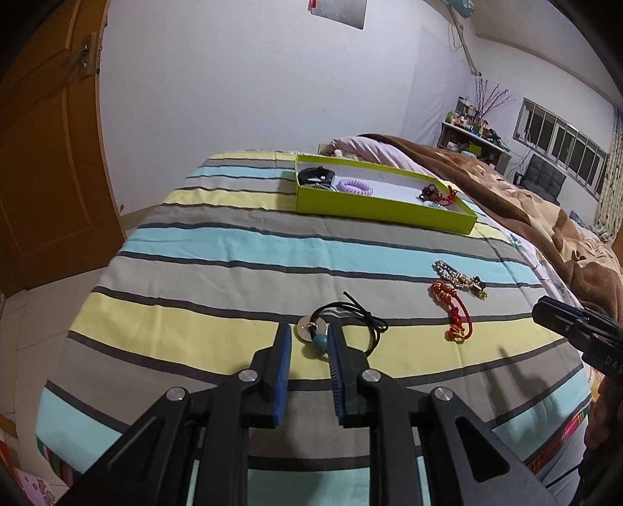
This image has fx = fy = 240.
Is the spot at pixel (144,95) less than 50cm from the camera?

No

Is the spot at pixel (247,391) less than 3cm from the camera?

No

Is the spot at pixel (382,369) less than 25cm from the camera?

Yes

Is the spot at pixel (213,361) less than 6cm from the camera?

No

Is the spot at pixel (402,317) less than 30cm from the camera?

Yes

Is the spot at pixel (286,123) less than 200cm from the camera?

Yes

